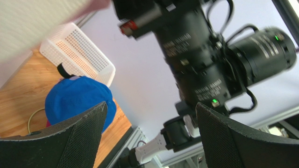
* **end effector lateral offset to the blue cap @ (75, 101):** 18.9 cm to the left
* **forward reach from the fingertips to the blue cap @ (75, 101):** 12.7 cm
